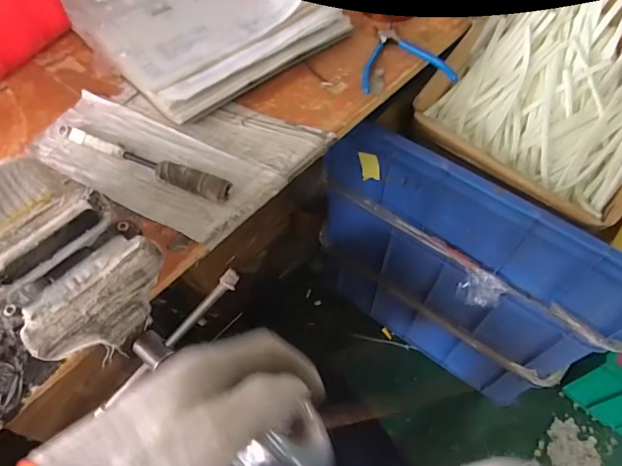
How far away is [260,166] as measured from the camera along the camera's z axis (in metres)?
0.538

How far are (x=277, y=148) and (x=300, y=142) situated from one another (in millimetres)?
30

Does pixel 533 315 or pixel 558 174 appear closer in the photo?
pixel 558 174

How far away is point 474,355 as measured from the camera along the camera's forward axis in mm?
1034

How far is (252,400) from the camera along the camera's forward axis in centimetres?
23.6

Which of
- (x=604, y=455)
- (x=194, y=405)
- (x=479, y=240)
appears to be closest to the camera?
(x=194, y=405)

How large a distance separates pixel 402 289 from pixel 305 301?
13.72 inches

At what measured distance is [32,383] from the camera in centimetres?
40.6

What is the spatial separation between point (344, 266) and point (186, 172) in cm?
68.3

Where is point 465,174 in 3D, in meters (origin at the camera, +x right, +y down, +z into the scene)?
(0.217, -0.082, 0.640)

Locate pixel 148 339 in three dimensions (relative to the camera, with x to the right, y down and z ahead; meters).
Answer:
(-0.130, 0.085, 0.361)

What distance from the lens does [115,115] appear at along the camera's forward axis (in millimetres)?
581

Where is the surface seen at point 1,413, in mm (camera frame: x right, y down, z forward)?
(-270, 157, 392)

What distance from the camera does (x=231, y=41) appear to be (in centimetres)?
62.0

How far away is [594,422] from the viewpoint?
110.5 cm

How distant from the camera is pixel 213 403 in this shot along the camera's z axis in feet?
0.756

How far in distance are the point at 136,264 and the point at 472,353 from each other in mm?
898

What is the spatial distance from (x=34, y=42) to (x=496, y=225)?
28.03 inches

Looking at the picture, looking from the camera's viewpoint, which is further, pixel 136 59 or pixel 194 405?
pixel 136 59

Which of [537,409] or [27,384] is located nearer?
[27,384]

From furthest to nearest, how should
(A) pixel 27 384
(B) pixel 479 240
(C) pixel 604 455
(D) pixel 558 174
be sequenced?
(C) pixel 604 455 → (B) pixel 479 240 → (D) pixel 558 174 → (A) pixel 27 384

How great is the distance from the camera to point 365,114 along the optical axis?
0.593m

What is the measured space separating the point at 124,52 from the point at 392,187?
1.479 feet
